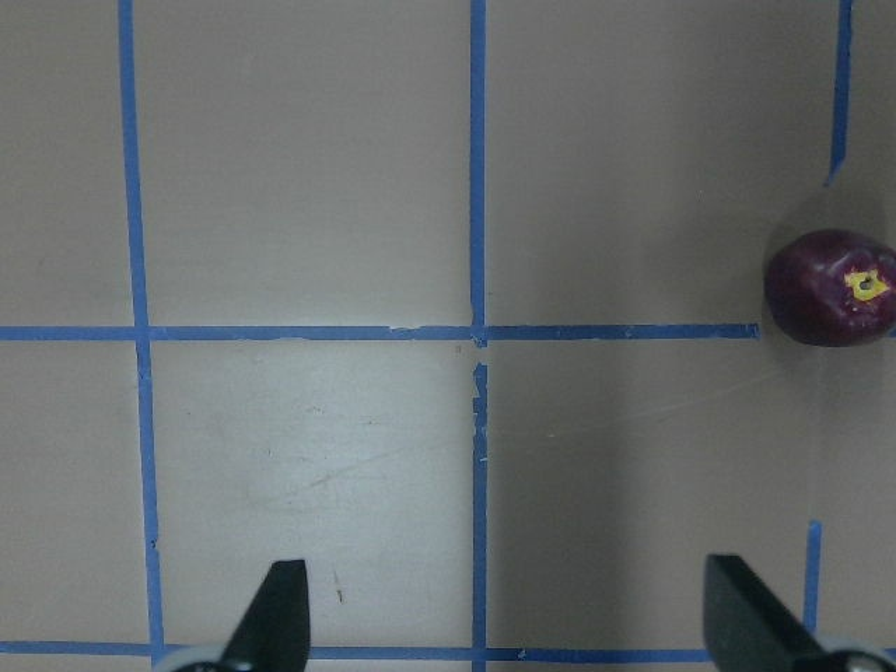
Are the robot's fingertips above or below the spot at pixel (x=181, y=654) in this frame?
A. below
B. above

B

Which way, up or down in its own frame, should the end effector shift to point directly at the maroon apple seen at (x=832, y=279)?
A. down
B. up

B

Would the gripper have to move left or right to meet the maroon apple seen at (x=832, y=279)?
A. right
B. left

A

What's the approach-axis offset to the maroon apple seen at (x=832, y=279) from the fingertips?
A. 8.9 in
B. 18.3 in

A

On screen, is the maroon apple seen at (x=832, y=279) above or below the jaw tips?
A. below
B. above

B

